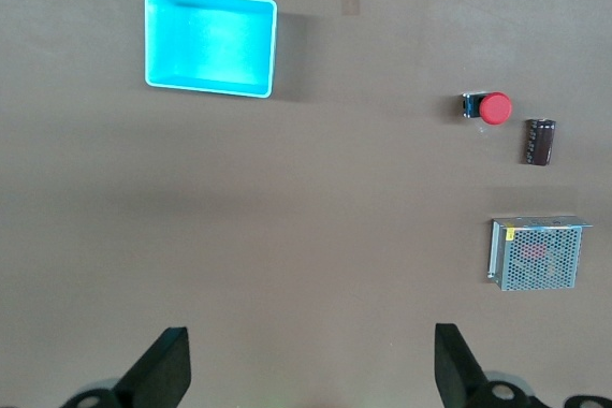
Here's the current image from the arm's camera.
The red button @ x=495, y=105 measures 0.039 m across.
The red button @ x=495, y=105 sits 0.501 m from the camera.
